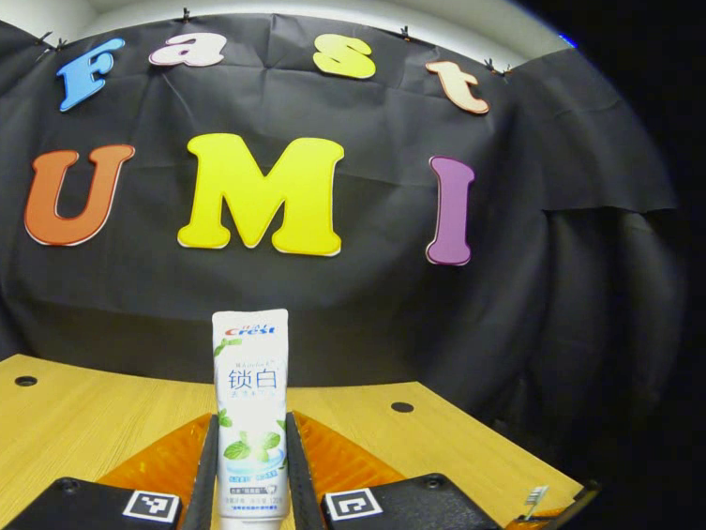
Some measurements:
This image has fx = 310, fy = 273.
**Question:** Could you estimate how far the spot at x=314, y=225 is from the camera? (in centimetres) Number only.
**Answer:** 64

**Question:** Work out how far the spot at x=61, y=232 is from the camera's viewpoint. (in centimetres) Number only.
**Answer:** 42

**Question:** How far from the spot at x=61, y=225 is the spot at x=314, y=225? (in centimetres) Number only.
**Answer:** 59

